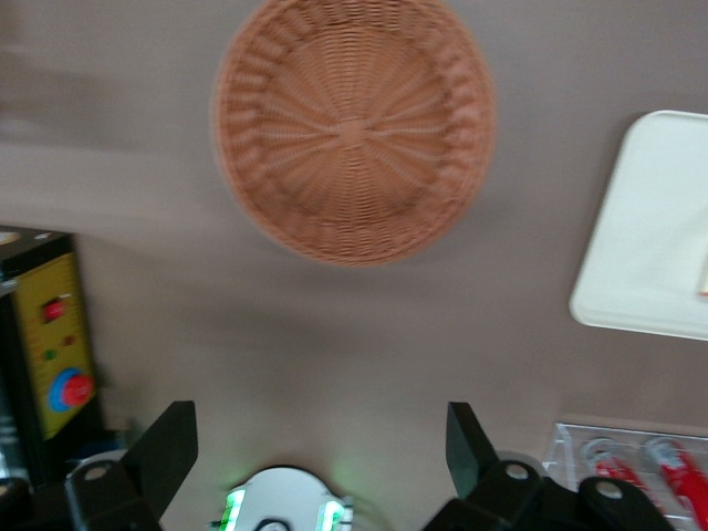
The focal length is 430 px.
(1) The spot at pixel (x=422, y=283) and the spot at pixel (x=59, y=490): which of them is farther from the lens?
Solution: the spot at pixel (x=422, y=283)
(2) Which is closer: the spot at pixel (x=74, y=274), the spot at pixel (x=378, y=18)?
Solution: the spot at pixel (x=378, y=18)
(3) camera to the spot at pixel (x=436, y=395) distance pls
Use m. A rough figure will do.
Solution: 0.63 m
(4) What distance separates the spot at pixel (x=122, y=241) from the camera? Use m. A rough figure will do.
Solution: 0.57 m
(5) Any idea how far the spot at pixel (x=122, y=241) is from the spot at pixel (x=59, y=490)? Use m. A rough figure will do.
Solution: 0.53 m
